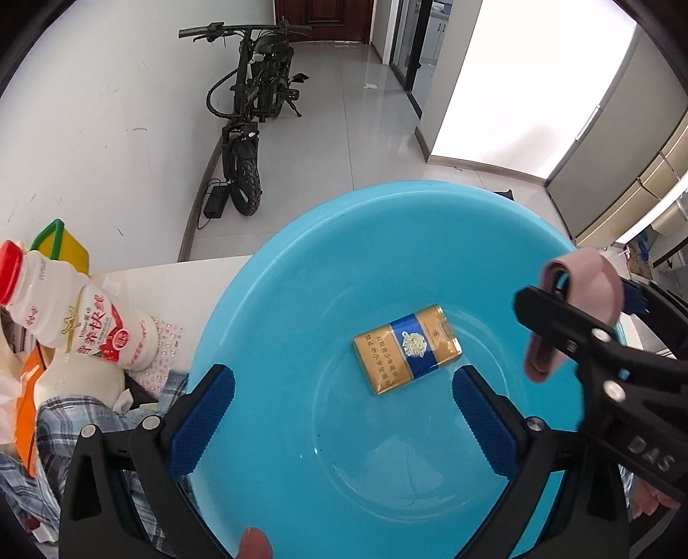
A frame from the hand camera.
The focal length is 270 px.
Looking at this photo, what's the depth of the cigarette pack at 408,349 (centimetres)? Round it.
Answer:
~21 centimetres
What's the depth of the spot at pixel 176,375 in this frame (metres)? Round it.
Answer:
~0.21 metres
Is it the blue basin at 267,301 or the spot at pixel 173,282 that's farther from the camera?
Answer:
The spot at pixel 173,282
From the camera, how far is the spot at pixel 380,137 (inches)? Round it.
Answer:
~56 inches
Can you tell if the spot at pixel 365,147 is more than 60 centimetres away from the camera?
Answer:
Yes
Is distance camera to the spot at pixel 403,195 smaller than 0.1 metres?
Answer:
No
